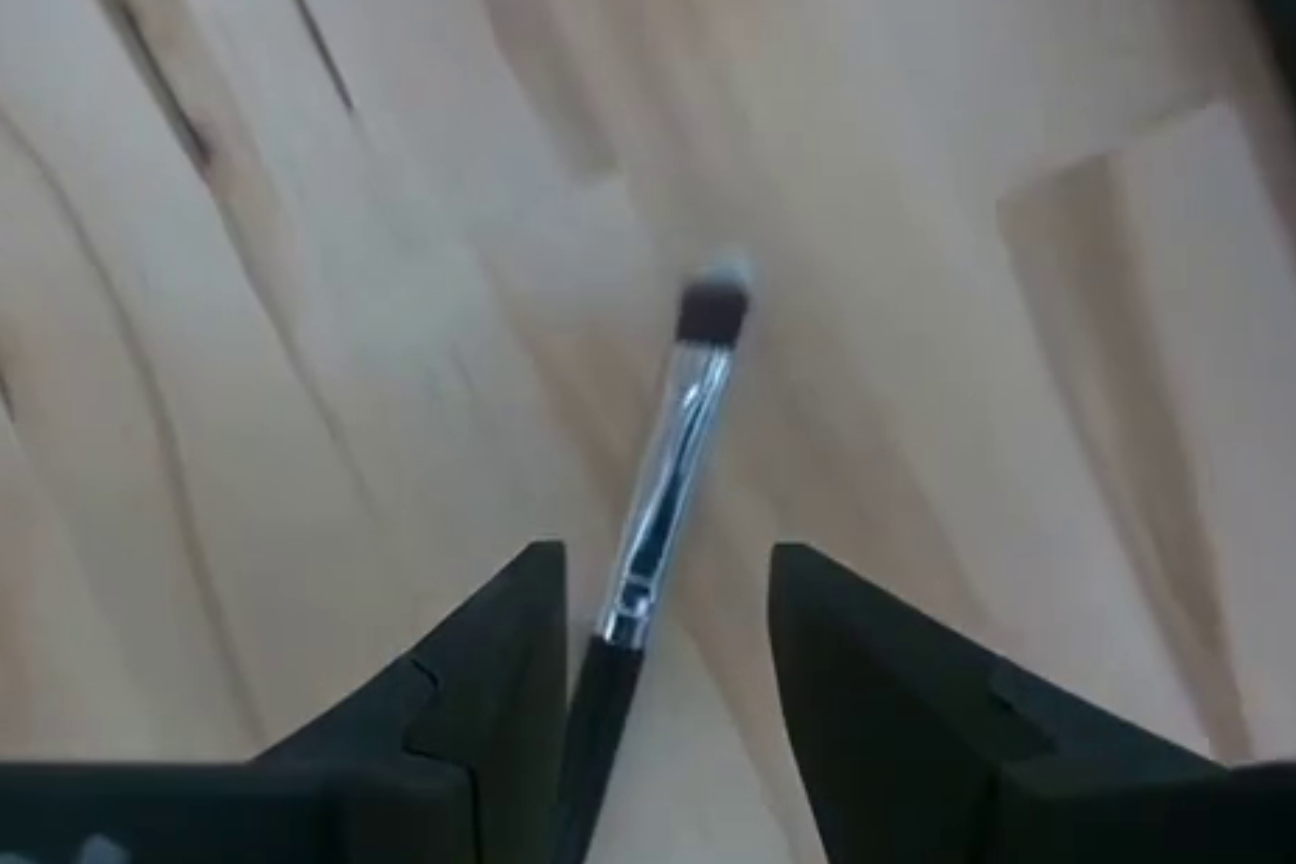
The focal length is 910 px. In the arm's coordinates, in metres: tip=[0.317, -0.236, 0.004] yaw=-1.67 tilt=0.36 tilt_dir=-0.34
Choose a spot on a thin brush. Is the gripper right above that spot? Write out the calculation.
Thin brush: pixel (660, 481)
Spot straight below the gripper: (650, 551)
Offset right in the picture ≈ 0.001 m
Offset up in the picture ≈ 0.009 m
Picture right, in the arm's axes = (cos(yaw), sin(yaw)) = (cos(-1.67), sin(-1.67)) = (-0.099, -0.995)
Picture up, in the arm's axes = (-sin(yaw), cos(yaw)) = (0.995, -0.099)
Move = offset right × picture right + offset up × picture up = 0.001 × (-0.099, -0.995) + 0.009 × (0.995, -0.099) = (0.009, -0.002) m
Target = tip + move = (0.317, -0.236) + (0.009, -0.002) = (0.326, -0.238) m
Length of the move = √(0.009² + (-0.002)²) = 0.009 m
Lined up (within 0.02 m)? 0.009 < 0.02, so yes
